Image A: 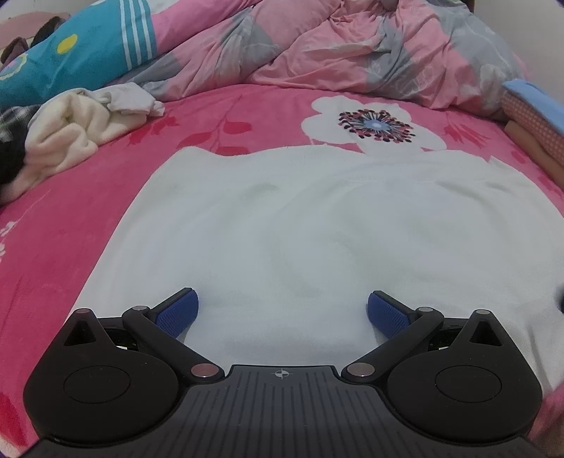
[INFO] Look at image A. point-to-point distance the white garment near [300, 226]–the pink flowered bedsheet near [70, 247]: 22 centimetres
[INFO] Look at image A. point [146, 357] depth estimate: 6 centimetres
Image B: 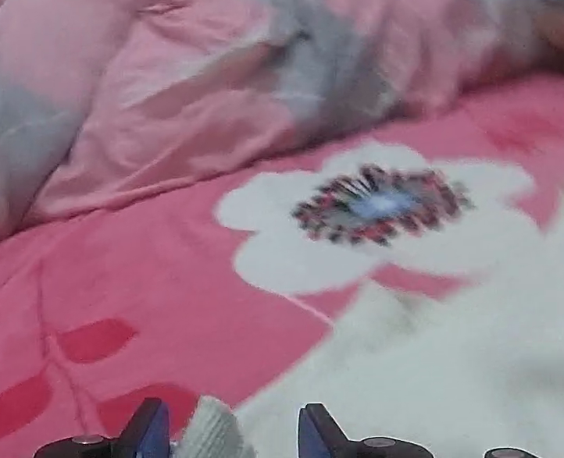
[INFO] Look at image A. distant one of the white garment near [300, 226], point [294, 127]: point [294, 127]
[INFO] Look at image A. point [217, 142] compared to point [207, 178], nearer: point [207, 178]
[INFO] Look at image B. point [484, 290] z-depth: 28 centimetres
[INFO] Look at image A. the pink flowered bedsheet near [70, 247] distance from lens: 19 centimetres
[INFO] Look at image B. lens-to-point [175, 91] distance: 54 centimetres
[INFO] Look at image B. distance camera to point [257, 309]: 32 centimetres
